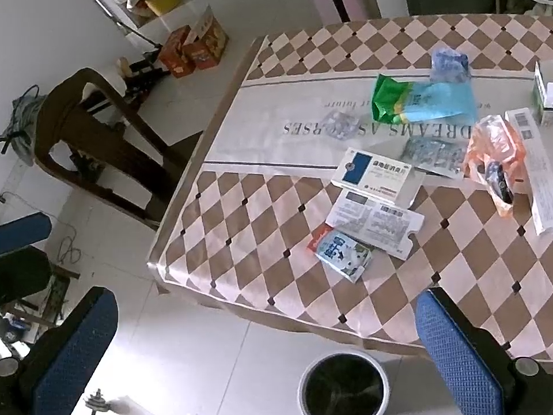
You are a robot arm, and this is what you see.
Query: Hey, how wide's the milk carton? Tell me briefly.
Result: roughly 5.4cm
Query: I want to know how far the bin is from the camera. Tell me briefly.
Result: 96.0cm, roughly.
